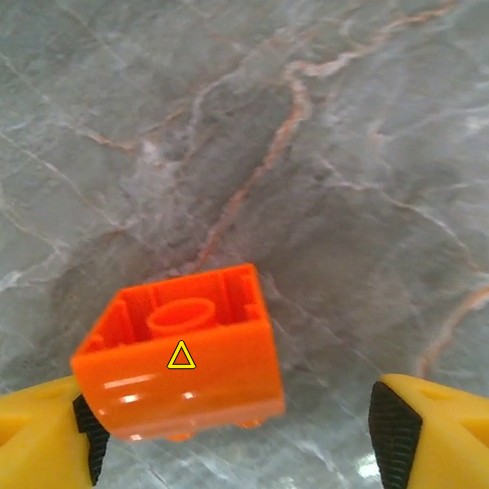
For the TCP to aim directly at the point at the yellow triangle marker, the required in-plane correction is 9 mm to the left and 30 mm up.
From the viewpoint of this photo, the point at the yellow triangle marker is 62 mm away.
